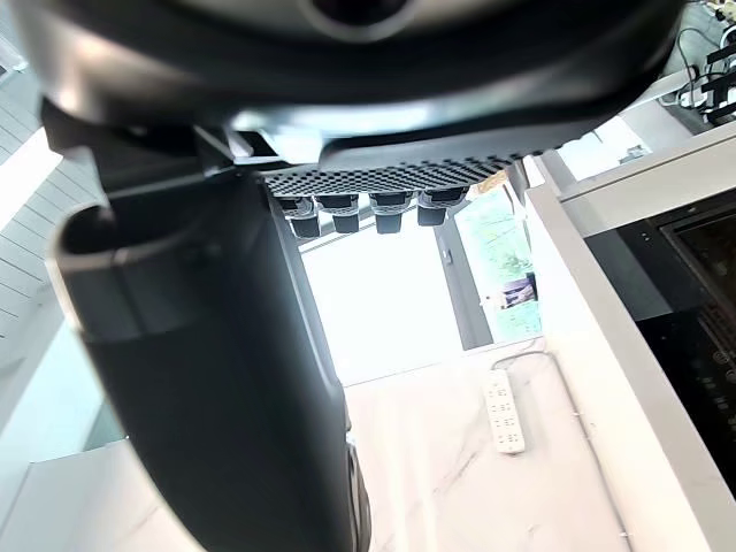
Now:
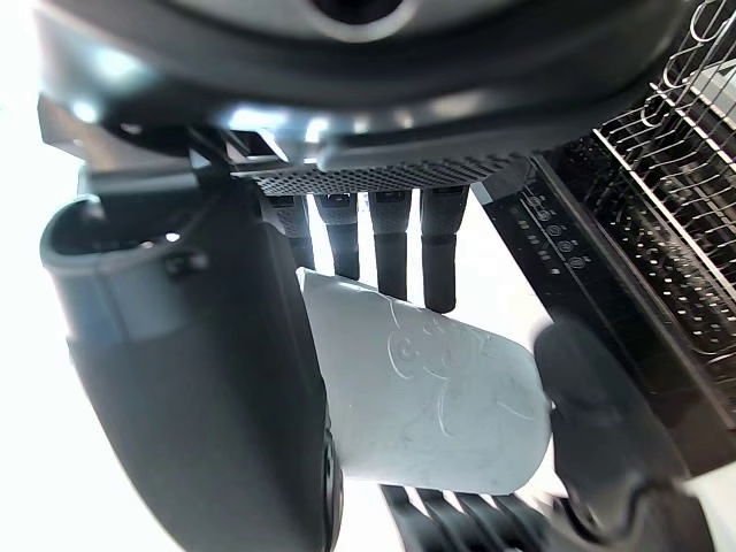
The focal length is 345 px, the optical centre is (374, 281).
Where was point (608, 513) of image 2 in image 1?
out of view
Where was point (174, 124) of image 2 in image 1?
on the gripper
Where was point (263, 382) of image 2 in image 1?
on the gripper
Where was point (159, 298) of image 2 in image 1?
moved
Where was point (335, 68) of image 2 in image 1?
on the gripper
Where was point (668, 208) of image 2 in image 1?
out of view
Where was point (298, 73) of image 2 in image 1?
on the gripper
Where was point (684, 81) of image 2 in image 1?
out of view
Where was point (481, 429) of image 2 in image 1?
out of view
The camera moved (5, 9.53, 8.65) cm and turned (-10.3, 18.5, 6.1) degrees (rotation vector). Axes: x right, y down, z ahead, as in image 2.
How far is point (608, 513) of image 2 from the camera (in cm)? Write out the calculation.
Same point in image 1: out of view, so can't triangulate
Depth ≈ 9.3 cm
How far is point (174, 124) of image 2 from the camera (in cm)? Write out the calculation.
Same point in image 1: it moves with the camera, so can't triangulate
Depth ≈ 4.6 cm
